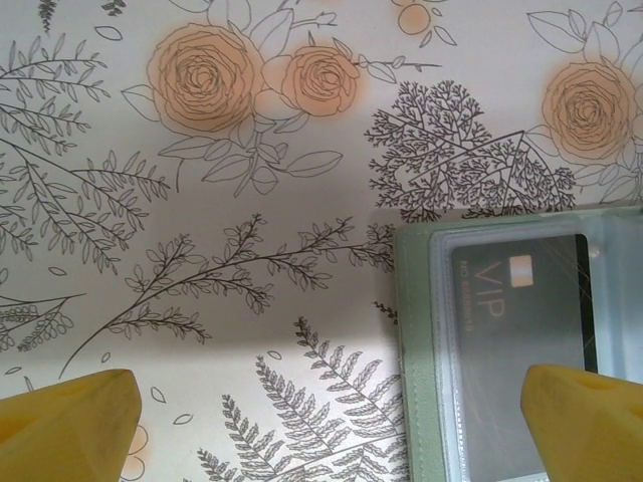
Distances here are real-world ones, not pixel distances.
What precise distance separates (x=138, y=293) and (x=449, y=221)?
0.372 feet

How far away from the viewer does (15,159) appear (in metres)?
0.13

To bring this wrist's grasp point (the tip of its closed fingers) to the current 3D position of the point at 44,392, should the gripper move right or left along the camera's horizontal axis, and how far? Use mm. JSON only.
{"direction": "left", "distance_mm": 58}

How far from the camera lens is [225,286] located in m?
0.14

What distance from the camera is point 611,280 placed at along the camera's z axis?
0.15 metres

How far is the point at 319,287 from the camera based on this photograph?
0.14 meters

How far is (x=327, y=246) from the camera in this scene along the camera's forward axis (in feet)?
0.47

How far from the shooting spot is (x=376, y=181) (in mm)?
144

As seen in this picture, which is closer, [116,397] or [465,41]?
[116,397]

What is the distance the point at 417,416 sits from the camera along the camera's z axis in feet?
0.46

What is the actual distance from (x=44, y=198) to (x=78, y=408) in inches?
3.58

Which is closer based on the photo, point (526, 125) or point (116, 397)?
point (116, 397)

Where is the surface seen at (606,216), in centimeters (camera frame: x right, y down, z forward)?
(10.7, -1.0, 14.7)

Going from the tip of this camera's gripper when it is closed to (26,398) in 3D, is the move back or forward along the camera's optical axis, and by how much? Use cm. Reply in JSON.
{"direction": "back", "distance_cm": 1.8}

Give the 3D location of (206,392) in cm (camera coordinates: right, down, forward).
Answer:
(-4.2, 5.3, 13.8)

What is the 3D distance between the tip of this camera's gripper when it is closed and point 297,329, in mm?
49

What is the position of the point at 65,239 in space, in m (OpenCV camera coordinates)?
(-0.089, -0.001, 0.133)

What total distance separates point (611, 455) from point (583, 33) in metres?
0.15

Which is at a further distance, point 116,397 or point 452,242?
point 452,242

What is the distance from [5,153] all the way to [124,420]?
104 mm

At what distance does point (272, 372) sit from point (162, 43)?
123 mm

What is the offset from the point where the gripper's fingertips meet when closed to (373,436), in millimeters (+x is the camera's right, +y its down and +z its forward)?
(16, 38, 50)

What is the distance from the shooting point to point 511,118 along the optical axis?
14.9 cm

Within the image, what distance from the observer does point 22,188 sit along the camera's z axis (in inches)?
5.20

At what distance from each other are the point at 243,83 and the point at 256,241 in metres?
0.06
